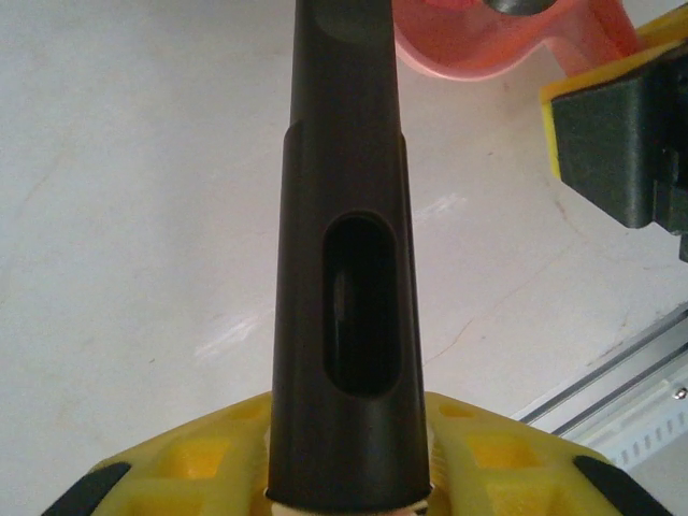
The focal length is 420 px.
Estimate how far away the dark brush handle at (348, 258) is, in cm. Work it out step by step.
Physical span ≈ 2.3 cm
Edge pixels: (277, 258), (413, 258)
Span in pixels = 413 − 277 = 136 px
Distance = focal length × physical span ÷ span in pixels = 420 × 2.3 ÷ 136 = 7.1 cm
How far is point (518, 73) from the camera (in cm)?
19.6
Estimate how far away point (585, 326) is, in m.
0.27
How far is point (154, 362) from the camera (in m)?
0.19
